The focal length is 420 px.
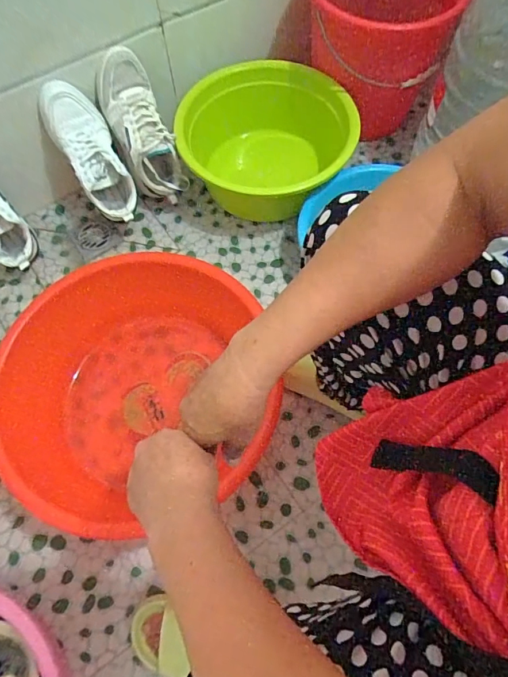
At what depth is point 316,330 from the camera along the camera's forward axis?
0.325m

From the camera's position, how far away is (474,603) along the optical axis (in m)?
0.314

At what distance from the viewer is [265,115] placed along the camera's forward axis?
3.489 ft

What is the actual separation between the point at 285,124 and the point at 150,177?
387 millimetres

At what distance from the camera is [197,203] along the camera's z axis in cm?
103.2

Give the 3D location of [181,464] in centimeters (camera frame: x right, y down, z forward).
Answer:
(-5.6, 9.7, 32.7)

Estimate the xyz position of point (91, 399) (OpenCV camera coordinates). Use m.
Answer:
(-0.311, 0.116, 0.814)

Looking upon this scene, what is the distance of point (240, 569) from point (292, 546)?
1.670ft

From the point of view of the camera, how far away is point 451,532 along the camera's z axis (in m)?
0.350

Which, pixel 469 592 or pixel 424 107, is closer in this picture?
pixel 469 592

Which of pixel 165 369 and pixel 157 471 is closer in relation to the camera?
pixel 157 471

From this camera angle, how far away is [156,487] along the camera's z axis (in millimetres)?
317

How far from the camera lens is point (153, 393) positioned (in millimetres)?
828

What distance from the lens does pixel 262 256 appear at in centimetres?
96.7

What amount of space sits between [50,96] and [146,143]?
0.628ft

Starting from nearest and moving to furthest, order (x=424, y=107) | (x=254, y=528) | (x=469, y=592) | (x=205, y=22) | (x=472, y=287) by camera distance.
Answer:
1. (x=469, y=592)
2. (x=472, y=287)
3. (x=254, y=528)
4. (x=205, y=22)
5. (x=424, y=107)

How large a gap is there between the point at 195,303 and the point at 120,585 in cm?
50.5

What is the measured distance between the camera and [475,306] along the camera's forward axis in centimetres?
37.5

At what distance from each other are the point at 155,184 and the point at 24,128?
284 mm

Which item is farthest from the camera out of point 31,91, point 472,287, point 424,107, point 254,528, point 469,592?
point 424,107

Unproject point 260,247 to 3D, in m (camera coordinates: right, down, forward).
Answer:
(0.014, -0.209, 0.976)

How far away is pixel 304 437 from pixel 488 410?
44.2 cm

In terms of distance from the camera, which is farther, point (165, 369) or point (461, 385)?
point (165, 369)
